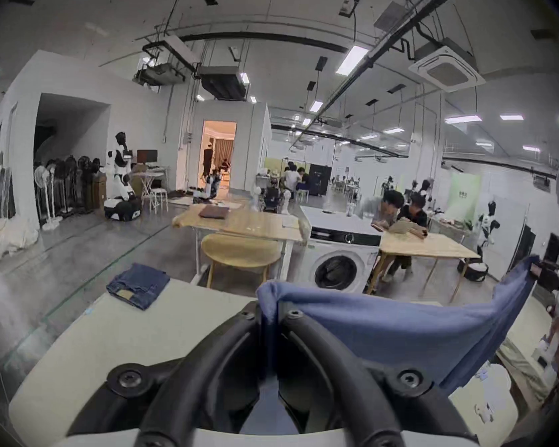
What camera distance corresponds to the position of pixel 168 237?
2.46 metres

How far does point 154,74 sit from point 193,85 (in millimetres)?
1435

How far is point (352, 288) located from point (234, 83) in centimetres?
516.8

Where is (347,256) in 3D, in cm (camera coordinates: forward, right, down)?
(135.1, 50.7, 24.6)

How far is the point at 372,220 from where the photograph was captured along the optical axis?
206.4cm

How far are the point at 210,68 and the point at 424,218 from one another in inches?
213.04

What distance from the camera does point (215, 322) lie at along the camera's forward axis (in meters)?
0.70

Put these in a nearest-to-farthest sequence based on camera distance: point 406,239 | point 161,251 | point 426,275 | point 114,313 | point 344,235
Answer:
point 114,313, point 344,235, point 406,239, point 161,251, point 426,275

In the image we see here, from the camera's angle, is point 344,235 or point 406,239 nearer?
point 344,235

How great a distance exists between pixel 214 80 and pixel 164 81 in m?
1.65

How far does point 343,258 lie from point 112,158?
11.702ft

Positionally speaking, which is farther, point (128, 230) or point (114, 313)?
point (128, 230)

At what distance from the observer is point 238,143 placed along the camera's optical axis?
5553mm

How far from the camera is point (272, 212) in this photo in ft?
8.74

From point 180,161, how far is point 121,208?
3136 mm

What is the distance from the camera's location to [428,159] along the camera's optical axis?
4918 millimetres

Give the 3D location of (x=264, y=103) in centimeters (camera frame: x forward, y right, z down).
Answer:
(523.5, -43.1, -379.4)

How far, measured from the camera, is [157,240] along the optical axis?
2287 mm

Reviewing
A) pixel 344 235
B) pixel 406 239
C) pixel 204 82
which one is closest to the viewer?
pixel 344 235

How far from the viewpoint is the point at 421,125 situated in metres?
4.72

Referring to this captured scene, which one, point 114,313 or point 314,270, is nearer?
point 114,313

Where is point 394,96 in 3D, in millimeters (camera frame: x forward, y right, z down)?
(5878, 4930, -5207)

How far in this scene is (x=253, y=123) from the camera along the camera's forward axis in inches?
212.22
